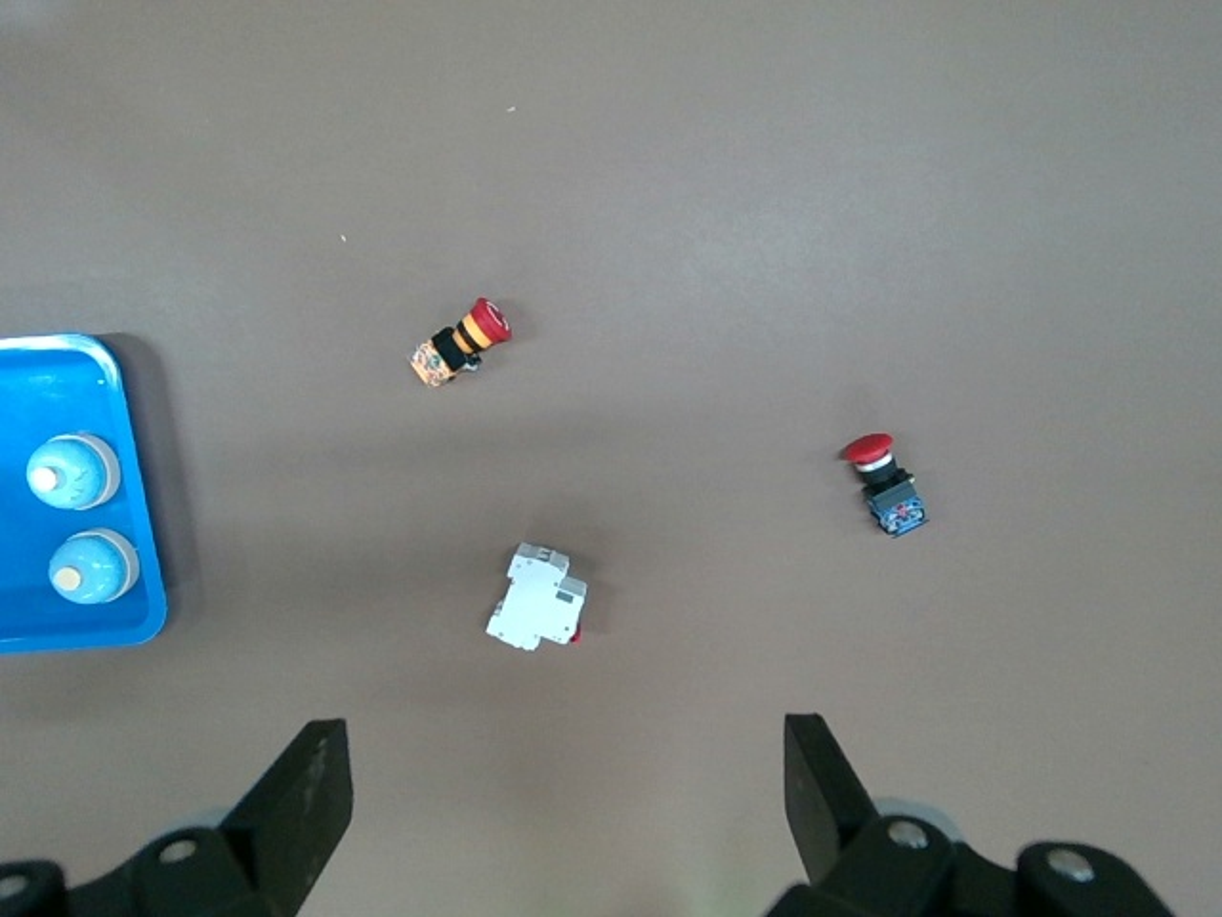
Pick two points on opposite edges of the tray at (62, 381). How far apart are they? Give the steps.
Actual span ≈ 26.8 cm
Edges: (84, 335), (84, 648)
Span in the image = 648 - 335 = 313 px
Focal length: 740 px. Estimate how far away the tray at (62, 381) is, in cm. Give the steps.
Depth = focal length × actual span / span in the image = 740 × 26.8 / 313 = 63.4 cm
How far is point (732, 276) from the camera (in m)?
0.580
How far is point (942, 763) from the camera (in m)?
0.649
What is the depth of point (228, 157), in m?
0.580
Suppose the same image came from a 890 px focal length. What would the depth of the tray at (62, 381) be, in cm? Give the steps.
Depth = focal length × actual span / span in the image = 890 × 26.8 / 313 = 76.2 cm
